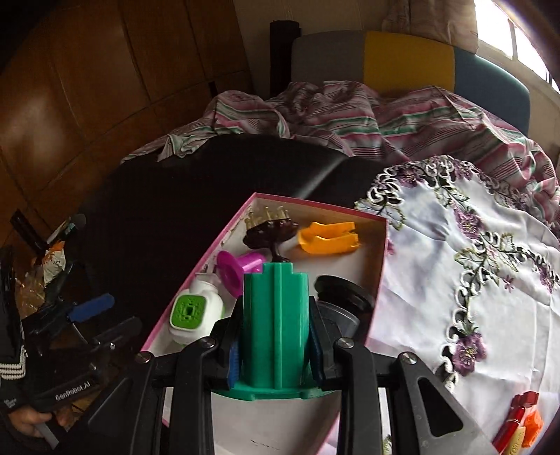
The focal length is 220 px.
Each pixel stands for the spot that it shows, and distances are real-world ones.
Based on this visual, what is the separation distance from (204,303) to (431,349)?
232 millimetres

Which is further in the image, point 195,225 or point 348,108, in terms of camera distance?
point 348,108

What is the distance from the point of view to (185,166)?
19.46 inches

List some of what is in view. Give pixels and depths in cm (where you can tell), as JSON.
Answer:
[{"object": "magenta funnel", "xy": [238, 271], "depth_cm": 20.3}, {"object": "green ribbed block", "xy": [276, 325], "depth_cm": 8.0}, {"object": "clear yellowish crown", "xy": [267, 214]}, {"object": "black cushion", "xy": [182, 196], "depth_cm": 40.0}, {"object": "white embroidered cloth", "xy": [455, 266], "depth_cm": 20.8}, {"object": "pink-edged box", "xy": [379, 266], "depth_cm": 20.3}]

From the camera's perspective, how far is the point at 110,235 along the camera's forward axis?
0.375 m

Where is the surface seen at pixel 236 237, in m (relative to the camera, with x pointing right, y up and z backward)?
(-0.052, 0.009, -0.284)

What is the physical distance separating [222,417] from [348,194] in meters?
0.334

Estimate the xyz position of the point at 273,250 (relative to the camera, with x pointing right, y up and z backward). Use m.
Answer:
(-0.002, -0.006, -0.235)

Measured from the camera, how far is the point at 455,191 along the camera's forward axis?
0.933 ft

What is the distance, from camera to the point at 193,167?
481 mm

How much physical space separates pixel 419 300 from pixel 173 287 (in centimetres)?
30.3

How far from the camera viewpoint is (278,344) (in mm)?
78

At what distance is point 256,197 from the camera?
0.301 m

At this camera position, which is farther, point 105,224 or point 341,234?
point 105,224

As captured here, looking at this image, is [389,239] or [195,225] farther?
[195,225]

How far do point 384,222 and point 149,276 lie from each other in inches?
12.91

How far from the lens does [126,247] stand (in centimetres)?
33.3

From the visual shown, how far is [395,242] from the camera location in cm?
24.7
